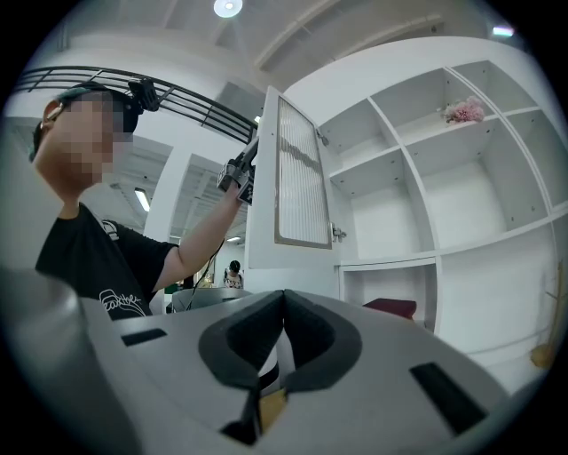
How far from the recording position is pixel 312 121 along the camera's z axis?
54.0 cm

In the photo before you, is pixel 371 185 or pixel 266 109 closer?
pixel 266 109

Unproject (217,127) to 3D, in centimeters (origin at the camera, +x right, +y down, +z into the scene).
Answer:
(-99.8, -148.3, 164.4)

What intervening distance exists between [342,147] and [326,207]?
52.4 cm

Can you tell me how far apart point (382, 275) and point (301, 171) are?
52.1cm

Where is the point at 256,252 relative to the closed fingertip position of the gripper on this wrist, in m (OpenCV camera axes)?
(-0.038, -0.008, 0.111)

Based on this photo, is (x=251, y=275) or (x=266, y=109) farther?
(x=251, y=275)

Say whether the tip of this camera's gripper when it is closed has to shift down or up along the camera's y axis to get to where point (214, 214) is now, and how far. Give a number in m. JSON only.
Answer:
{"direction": "up", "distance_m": 0.084}

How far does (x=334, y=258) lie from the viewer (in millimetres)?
376

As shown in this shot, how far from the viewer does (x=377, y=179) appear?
0.461 meters

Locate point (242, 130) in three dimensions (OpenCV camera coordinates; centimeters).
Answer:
(-72.2, -167.2, 201.1)

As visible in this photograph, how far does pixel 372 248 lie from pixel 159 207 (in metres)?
1.548

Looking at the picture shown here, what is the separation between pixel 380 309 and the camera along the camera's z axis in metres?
0.329

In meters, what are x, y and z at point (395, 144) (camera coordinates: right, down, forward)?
(0.387, -0.282, 0.344)

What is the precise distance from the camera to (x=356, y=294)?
0.437 m

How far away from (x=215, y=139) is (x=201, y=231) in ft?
5.383

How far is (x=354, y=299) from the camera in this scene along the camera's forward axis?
0.416 m

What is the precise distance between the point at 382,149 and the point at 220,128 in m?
2.256

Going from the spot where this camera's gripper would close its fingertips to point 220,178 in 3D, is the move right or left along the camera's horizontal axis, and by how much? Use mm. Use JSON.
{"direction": "left", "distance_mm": 180}

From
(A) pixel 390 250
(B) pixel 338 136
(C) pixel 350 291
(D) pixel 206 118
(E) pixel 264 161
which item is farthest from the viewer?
(D) pixel 206 118

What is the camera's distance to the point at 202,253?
34.8cm

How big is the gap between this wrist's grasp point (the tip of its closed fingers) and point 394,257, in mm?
340

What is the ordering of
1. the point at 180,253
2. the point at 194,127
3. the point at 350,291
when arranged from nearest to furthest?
the point at 180,253 → the point at 350,291 → the point at 194,127

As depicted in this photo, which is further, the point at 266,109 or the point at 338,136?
the point at 338,136

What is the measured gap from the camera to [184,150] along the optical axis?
112.3 centimetres

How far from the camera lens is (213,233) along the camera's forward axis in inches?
13.73

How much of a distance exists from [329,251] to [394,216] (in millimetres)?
377
